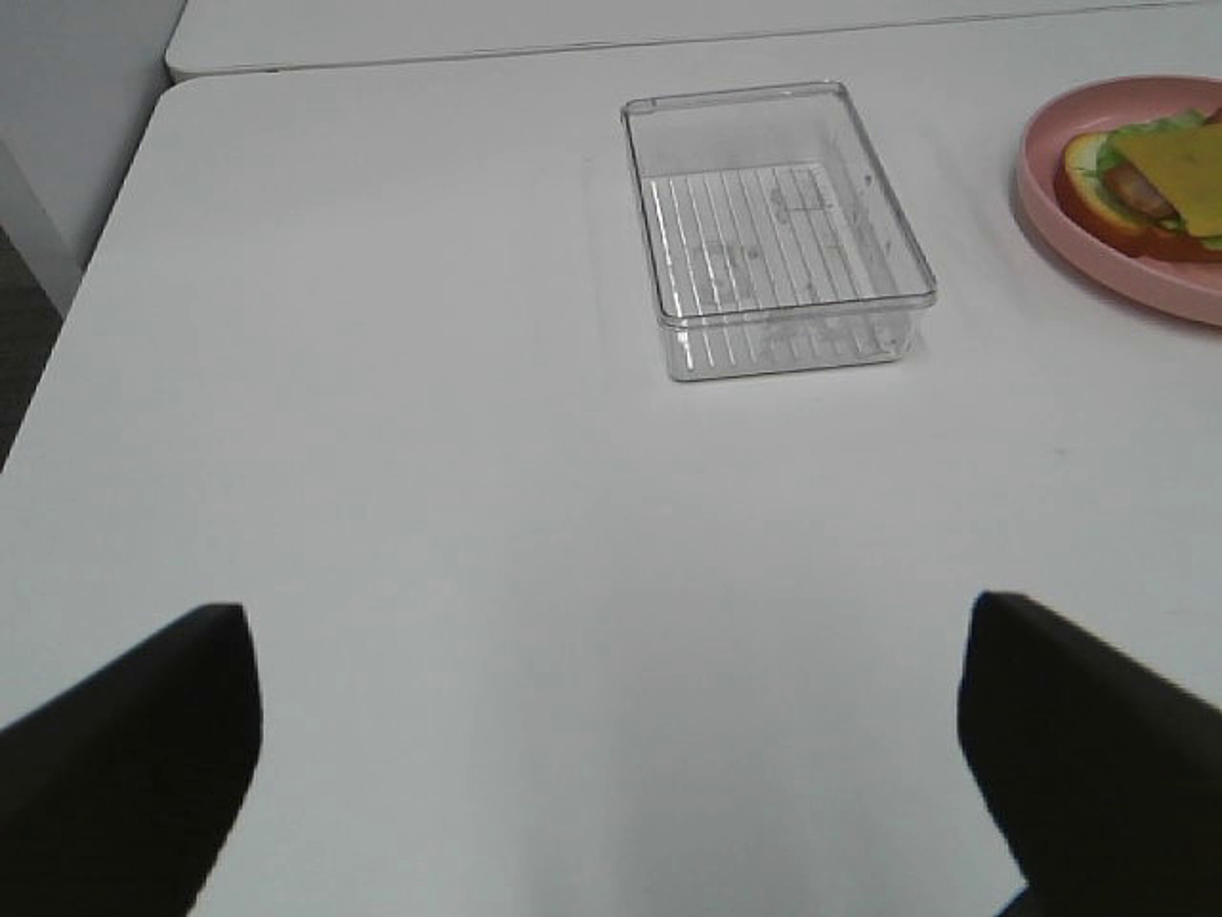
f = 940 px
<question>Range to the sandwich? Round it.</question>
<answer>51 centimetres</answer>
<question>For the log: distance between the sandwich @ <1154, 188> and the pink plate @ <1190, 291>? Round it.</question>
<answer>7 centimetres</answer>
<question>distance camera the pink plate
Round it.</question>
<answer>47 centimetres</answer>
